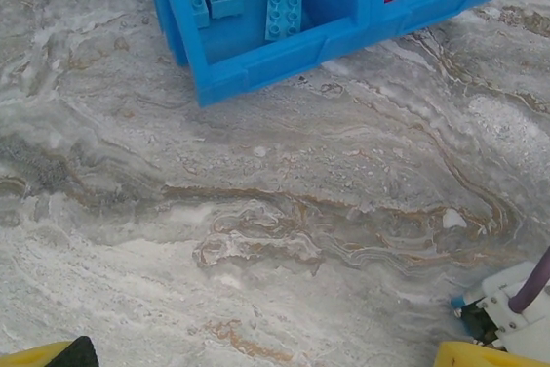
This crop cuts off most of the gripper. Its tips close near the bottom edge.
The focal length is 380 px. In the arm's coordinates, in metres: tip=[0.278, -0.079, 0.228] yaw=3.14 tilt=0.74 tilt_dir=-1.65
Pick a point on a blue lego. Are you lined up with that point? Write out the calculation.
Blue lego: at (278, 22)
Spot straight below the gripper: (242, 343)
Offset right in the image ~ 0.030 m
Offset up in the image ~ 0.277 m
Image right, in the arm's axes = (cos(yaw), sin(yaw)) = (cos(3.14), sin(3.14)) = (-1.000, 0.002)
Image up, in the arm's axes = (-sin(yaw), cos(yaw)) = (-0.002, -1.000)
Move = offset right * image right + offset up * image up = 0.030 * (-1.000, 0.002) + 0.277 * (-0.002, -1.000) = (-0.031, -0.277) m
New position = tip + move = (0.278, -0.079) + (-0.031, -0.277) = (0.247, -0.356) m
Length of the move = sqrt((-0.031)**2 + (-0.277)**2) = 0.279 m
Lined up (within 0.02 m)? 0.279 >= 0.02, so no
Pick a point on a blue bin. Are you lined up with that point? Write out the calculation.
Blue bin: at (359, 11)
Spot straight below the gripper: (242, 343)
Offset right in the image ~ 0.088 m
Offset up in the image ~ 0.250 m
Image right, in the arm's axes = (cos(yaw), sin(yaw)) = (cos(3.14), sin(3.14)) = (-1.000, 0.002)
Image up, in the arm's axes = (-sin(yaw), cos(yaw)) = (-0.002, -1.000)
Move = offset right * image right + offset up * image up = 0.088 * (-1.000, 0.002) + 0.250 * (-0.002, -1.000) = (-0.088, -0.250) m
New position = tip + move = (0.278, -0.079) + (-0.088, -0.250) = (0.190, -0.329) m
Length of the move = sqrt((-0.088)**2 + (-0.250)**2) = 0.265 m
Lined up (within 0.02 m)? 0.265 >= 0.02, so no
